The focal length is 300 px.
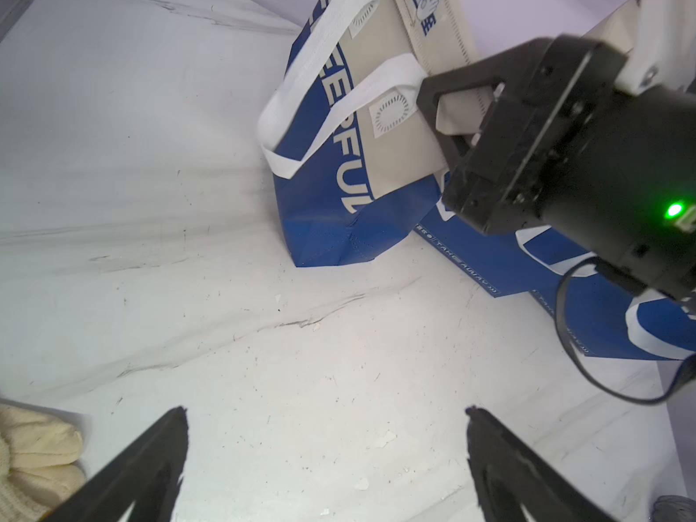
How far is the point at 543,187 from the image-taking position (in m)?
0.131

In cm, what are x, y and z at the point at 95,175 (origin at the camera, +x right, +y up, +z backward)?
(-26.3, 8.3, -29.4)

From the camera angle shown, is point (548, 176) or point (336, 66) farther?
point (336, 66)

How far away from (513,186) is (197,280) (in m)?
0.297

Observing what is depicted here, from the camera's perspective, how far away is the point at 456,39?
17.5 cm

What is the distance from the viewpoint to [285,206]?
28.6 cm

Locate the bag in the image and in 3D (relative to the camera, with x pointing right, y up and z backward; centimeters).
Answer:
(326,212), at (-2.0, 4.0, -26.2)

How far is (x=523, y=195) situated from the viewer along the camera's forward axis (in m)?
0.129

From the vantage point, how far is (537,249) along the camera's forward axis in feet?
1.212

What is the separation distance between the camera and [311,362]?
0.337 meters

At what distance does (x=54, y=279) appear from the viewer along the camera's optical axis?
0.843 ft

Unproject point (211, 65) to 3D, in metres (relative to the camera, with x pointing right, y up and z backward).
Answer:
(-0.184, 0.245, -0.386)

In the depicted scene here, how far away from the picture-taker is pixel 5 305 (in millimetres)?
238

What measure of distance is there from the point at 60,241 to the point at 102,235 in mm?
33

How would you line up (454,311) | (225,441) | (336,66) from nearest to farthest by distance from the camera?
(336,66)
(225,441)
(454,311)

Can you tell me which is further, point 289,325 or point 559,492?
point 289,325

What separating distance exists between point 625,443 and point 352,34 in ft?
2.286

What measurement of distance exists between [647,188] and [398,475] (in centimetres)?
34.8
